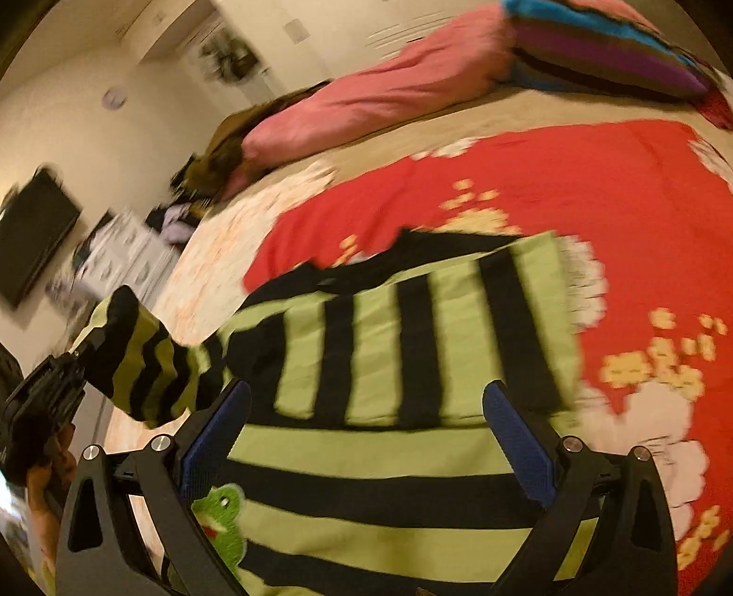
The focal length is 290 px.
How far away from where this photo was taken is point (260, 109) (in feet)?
2.817

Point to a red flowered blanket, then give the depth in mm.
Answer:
[534, 191], 288 mm

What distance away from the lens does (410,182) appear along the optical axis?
407 mm

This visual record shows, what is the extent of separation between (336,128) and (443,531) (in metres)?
0.821

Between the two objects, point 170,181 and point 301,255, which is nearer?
point 301,255

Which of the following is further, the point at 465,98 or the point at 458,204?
the point at 465,98

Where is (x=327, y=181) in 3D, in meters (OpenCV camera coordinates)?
(-0.084, -0.254, 0.591)

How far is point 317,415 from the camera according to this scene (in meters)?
0.254

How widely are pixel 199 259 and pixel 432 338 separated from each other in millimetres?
747

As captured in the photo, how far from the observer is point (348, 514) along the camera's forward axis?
0.173 metres

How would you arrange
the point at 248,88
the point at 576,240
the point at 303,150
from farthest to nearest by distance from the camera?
1. the point at 248,88
2. the point at 303,150
3. the point at 576,240

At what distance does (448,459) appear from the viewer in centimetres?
17.4

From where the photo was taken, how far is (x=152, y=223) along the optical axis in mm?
1428

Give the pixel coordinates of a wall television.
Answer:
[27,234]

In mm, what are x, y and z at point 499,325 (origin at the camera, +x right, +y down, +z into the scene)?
(111, 23, 221)

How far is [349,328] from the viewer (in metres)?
0.302

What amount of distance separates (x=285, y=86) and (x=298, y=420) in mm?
2689

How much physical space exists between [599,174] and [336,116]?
648 millimetres

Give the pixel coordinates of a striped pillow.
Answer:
(605, 46)

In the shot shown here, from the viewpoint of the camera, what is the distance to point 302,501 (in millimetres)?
201
